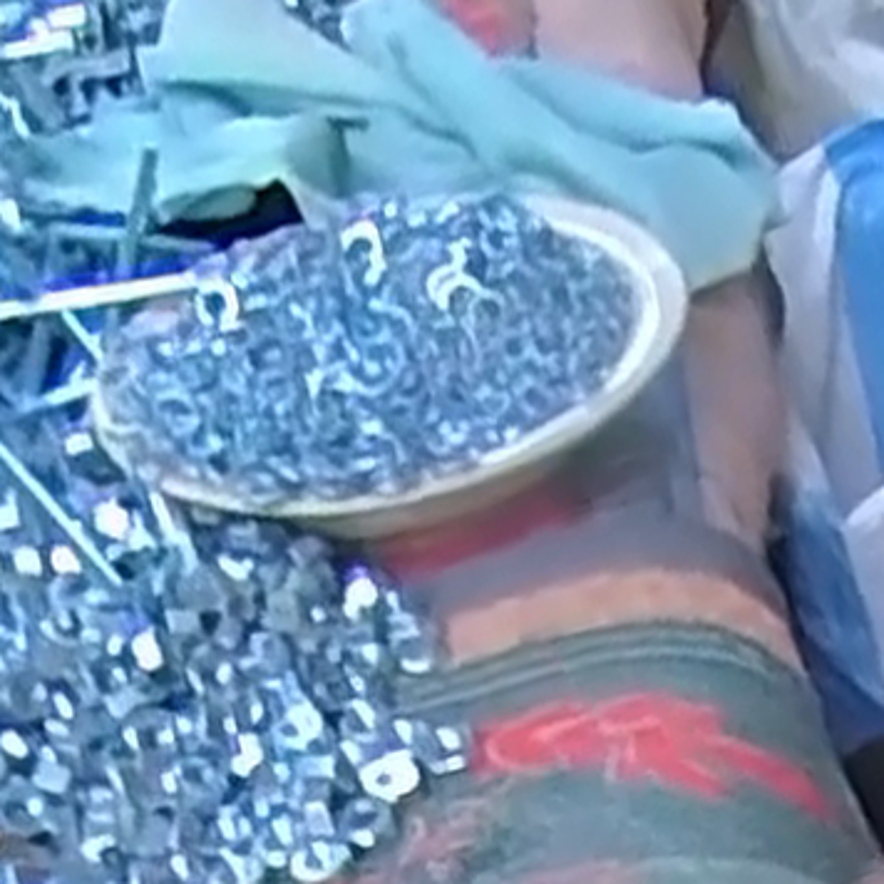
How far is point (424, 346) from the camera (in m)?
0.555
